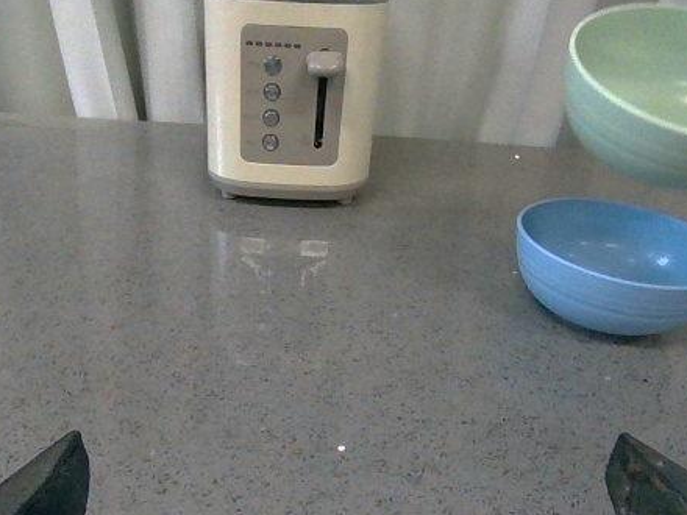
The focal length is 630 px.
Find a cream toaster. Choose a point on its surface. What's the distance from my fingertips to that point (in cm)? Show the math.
Where the fingertips would meet: at (338, 455), depth: about 10.2 cm
Cream toaster: at (292, 33), depth: about 48.3 cm
Forward = object depth - fingertip depth = 48.3 - 10.2 = 38.1 cm
Right of the fingertips: about -0.2 cm
Down from the fingertips: about -24.8 cm
Distance = sqrt(forward^2 + right^2 + down^2) = sqrt(38.1^2 + (-0.2)^2 + (-24.8)^2) = 45.5 cm
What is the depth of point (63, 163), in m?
0.659
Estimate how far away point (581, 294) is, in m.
0.376
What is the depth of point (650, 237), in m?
0.450
